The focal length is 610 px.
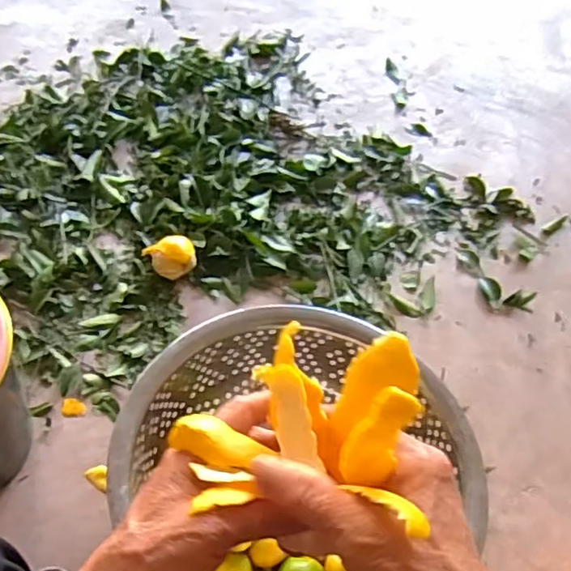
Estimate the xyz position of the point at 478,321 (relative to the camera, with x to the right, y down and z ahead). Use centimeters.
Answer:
(30.0, 6.1, 99.2)

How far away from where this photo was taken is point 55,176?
3.348 feet

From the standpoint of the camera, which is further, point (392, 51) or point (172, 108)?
point (392, 51)

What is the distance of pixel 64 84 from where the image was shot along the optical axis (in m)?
1.180

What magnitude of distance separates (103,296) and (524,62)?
3.356ft

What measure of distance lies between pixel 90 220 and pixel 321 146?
44.4 cm

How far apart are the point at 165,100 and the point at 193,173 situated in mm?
192

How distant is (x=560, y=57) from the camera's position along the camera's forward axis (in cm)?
143.8

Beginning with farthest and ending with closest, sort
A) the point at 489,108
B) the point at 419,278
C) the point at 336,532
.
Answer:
the point at 489,108 > the point at 419,278 > the point at 336,532

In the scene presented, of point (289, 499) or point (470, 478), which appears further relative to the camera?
point (470, 478)

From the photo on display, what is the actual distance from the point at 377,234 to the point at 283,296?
0.202 m

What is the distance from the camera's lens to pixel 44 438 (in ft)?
2.520

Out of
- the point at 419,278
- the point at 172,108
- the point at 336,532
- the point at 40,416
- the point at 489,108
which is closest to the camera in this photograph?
the point at 336,532

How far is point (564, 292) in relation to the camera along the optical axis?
106.0 centimetres

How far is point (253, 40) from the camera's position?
133.4 centimetres

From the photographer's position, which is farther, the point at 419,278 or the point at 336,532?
the point at 419,278

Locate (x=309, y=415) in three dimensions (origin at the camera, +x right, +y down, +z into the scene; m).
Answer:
(0.011, 0.062, 0.288)

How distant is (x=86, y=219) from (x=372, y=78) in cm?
66.2

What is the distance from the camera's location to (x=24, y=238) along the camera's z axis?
3.124ft

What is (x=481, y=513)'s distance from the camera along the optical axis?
668 millimetres

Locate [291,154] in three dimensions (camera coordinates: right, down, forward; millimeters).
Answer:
(8, -228, 1134)

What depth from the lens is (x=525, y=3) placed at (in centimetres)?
153.7

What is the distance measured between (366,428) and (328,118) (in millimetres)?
1046
